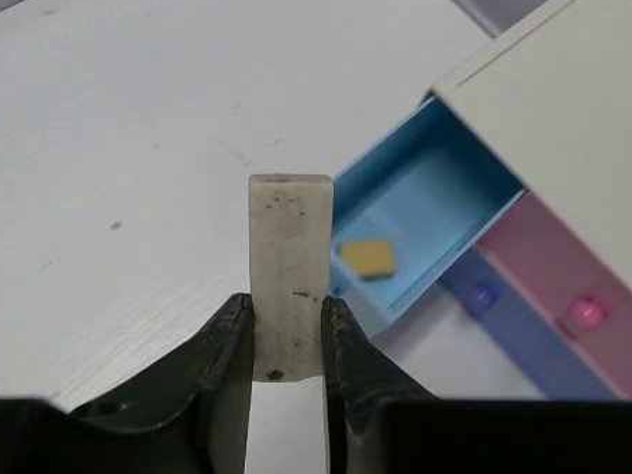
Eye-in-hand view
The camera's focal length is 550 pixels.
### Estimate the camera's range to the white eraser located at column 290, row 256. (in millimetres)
About 136 mm from the camera.

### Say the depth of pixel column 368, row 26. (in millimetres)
519 mm, roughly.

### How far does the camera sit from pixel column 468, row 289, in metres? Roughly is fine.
0.41 m, roughly.

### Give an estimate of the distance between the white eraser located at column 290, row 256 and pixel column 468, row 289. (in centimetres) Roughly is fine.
About 30 cm apart.

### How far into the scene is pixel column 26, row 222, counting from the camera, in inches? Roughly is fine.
Around 16 in.

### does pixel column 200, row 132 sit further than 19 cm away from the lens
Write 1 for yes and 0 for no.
1

